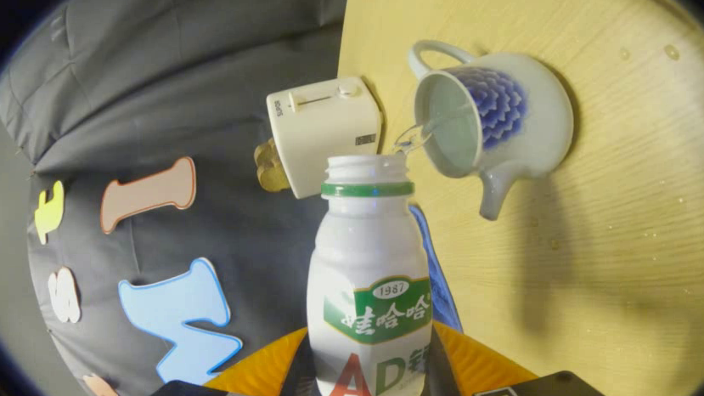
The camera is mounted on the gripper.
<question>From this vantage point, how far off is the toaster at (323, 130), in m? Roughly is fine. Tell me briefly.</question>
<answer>The range from the camera to the toaster at (323, 130) is 0.38m.</answer>
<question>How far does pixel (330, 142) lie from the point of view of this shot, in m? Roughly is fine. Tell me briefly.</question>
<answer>Pixel (330, 142) has a depth from the camera of 0.39m.</answer>
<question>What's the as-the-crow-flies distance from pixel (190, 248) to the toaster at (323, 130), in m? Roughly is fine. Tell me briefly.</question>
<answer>The vector from pixel (190, 248) to the toaster at (323, 130) has a length of 0.43m.</answer>
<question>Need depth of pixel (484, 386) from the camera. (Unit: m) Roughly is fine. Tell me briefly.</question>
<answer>In camera coordinates, pixel (484, 386) has a depth of 0.06m.</answer>
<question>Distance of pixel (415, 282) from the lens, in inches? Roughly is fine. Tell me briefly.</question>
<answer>The distance from the camera to pixel (415, 282) is 4in.</answer>
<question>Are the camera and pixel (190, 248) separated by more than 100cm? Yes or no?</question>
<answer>No.</answer>
